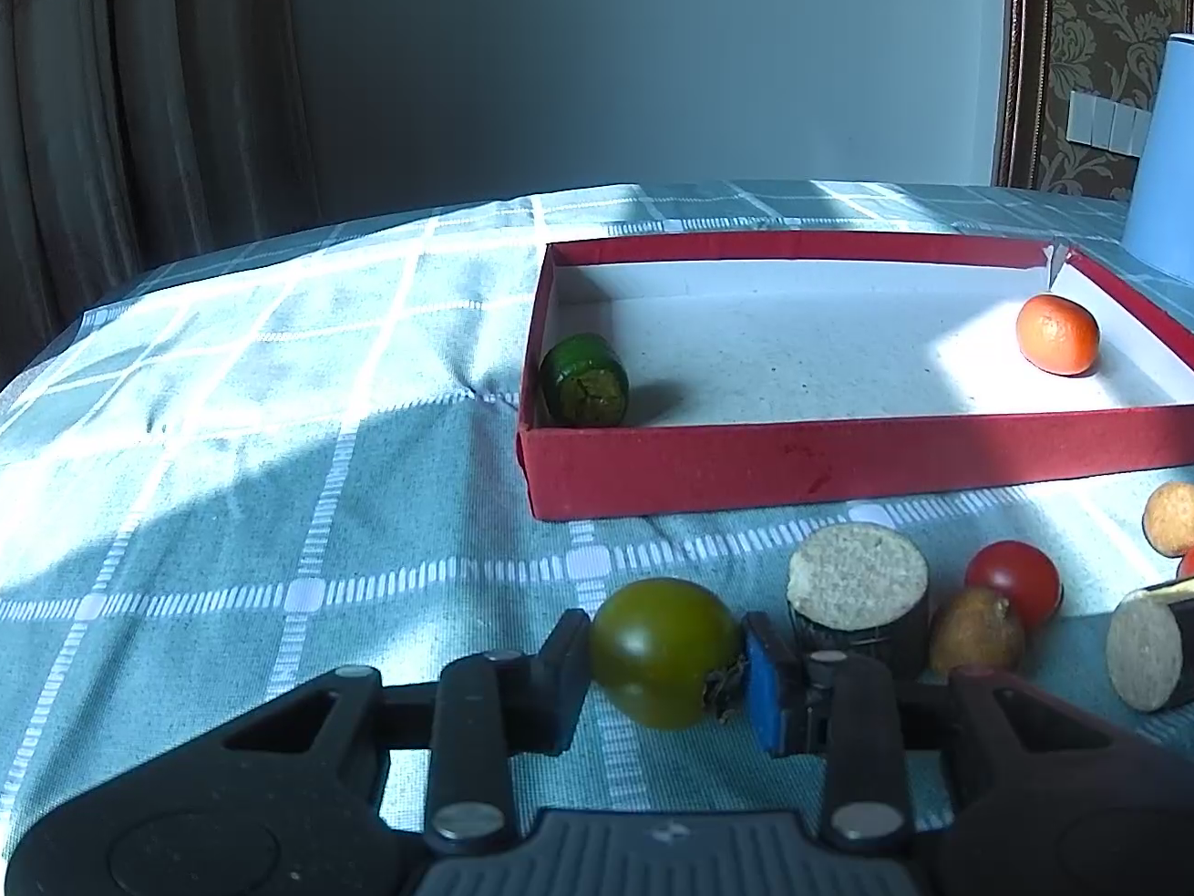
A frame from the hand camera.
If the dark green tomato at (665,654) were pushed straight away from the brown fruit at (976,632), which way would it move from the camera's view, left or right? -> left
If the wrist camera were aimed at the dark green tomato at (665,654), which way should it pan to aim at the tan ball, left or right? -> right
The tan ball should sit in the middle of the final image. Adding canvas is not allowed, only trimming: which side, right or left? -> left
